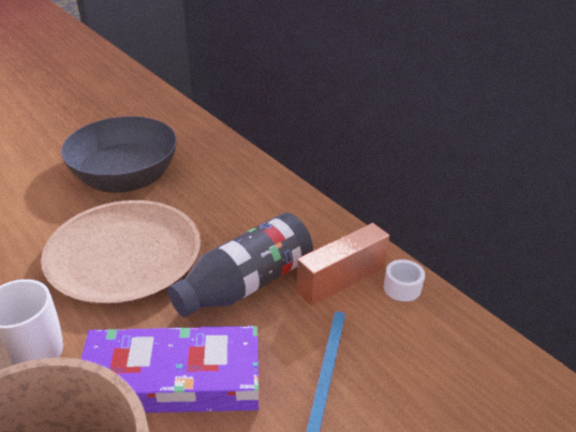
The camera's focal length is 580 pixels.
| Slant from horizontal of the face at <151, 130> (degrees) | 68 |
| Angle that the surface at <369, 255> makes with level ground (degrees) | 90 |
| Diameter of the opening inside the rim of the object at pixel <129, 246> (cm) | 14 |
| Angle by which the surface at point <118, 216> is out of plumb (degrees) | 65 |
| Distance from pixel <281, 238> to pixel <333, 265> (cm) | 5 |
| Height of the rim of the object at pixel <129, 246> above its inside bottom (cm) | 1 |
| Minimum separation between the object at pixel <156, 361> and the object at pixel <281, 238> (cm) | 2 |
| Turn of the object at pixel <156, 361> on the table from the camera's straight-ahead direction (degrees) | 86 |
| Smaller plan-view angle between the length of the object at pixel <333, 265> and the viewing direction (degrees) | 52 |
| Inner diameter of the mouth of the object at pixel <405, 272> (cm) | 3 |
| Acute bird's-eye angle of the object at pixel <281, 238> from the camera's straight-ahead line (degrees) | 48 |
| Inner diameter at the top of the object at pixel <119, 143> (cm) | 13 |
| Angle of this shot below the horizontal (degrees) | 37 |
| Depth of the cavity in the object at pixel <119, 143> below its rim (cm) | 3 |
